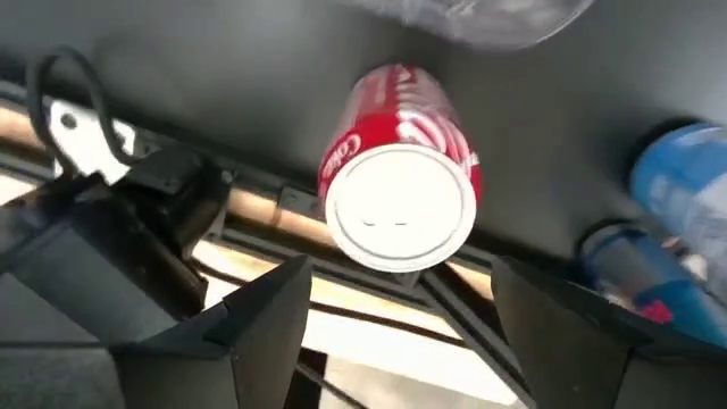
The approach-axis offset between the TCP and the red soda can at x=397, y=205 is 4.0 cm.
